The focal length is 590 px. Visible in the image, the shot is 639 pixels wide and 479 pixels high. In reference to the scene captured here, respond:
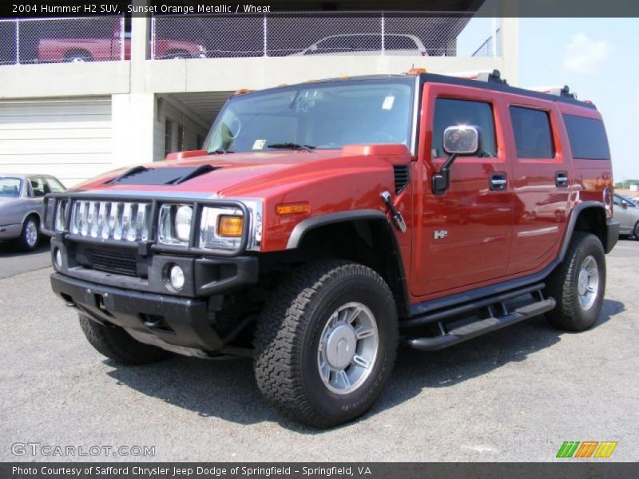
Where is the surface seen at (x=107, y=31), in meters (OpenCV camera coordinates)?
(-5.09, -4.99, 14.12)

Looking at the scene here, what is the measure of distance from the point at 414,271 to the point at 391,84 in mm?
1301

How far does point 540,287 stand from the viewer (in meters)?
5.13

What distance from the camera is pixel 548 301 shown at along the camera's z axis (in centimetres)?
508

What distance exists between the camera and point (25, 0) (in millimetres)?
17672

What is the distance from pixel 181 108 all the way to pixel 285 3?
5988mm

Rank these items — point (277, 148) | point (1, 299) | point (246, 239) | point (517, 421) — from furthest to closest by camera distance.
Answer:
point (1, 299) > point (277, 148) > point (517, 421) > point (246, 239)

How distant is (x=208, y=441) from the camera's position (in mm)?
3180

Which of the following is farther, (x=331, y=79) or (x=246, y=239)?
(x=331, y=79)

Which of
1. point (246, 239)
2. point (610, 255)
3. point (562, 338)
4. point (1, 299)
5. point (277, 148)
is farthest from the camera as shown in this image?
point (610, 255)

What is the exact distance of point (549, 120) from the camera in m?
5.30

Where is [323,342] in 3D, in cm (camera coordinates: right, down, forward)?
(2, 58, 329)

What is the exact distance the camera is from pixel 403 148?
3.74 m

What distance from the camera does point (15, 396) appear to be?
151 inches

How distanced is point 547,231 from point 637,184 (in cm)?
4729

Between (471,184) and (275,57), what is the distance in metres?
10.0

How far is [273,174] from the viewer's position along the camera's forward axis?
123 inches

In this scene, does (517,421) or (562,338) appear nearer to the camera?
(517,421)

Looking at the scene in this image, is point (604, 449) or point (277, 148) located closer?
point (604, 449)

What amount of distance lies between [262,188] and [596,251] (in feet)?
13.3

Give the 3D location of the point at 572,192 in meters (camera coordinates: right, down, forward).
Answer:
(2.31, -0.43, 5.39)

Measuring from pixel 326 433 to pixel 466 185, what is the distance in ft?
6.46

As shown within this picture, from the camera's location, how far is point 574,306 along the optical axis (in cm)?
538
